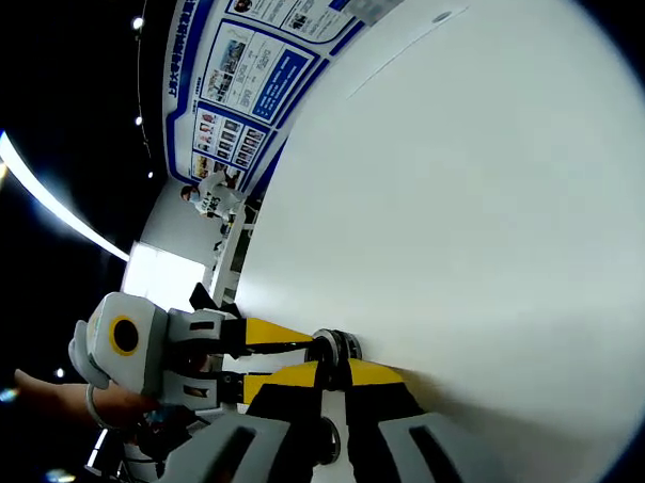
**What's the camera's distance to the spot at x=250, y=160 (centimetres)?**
308 centimetres.

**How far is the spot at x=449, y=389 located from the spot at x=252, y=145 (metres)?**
3.22 metres.

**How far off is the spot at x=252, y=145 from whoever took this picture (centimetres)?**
279 centimetres.

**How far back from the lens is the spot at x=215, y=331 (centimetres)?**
14 centimetres.

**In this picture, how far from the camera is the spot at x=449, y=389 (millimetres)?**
71 millimetres.

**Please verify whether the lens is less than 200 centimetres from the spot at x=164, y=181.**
No.

